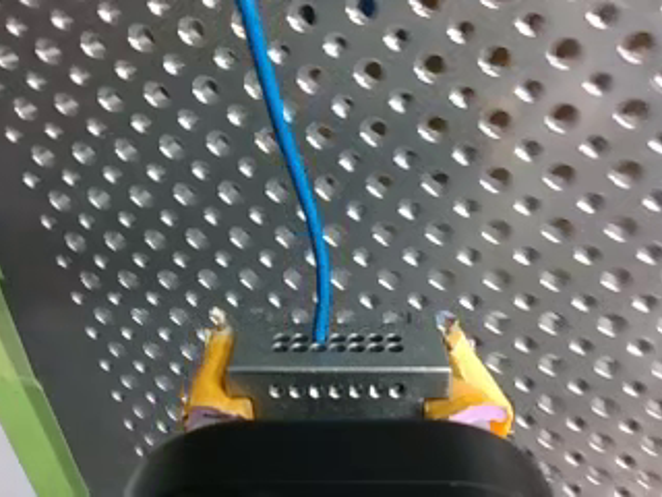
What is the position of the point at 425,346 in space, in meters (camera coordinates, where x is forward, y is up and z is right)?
(0.118, -0.019, 0.018)

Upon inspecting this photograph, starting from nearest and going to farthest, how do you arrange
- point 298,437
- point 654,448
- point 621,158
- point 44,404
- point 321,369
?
point 298,437, point 321,369, point 621,158, point 654,448, point 44,404

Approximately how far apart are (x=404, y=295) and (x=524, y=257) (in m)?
0.048

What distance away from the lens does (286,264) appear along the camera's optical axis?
0.254 meters

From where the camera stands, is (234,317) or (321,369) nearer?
(321,369)

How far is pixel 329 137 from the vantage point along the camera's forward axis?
0.224m

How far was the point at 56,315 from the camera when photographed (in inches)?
11.90

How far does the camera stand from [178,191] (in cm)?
25.1

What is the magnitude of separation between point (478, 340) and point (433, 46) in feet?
0.381

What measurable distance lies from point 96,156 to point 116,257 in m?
0.047

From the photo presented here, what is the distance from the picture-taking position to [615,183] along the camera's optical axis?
0.206 meters

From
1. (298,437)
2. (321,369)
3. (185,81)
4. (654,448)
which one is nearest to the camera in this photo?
(298,437)

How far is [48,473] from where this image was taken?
1.225ft

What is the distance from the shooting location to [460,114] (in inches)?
8.16

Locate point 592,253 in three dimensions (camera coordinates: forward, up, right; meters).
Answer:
(0.221, -0.002, 0.092)

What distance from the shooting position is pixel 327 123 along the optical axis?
0.220 metres

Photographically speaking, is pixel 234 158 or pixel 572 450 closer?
pixel 234 158

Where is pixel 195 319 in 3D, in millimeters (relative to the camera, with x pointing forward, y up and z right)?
(282, -32, -62)

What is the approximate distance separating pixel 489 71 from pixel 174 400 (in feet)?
0.709

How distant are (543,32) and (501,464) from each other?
0.493ft

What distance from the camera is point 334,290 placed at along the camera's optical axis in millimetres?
254

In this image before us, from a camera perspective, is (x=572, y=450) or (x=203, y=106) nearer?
(x=203, y=106)

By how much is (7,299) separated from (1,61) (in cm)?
12.0
